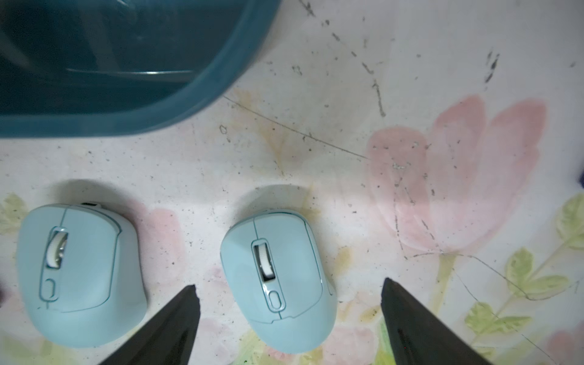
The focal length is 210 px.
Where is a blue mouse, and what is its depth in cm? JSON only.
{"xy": [284, 294], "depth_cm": 11.6}
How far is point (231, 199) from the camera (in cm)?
13.3
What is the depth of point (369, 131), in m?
0.118
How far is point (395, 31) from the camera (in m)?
0.102
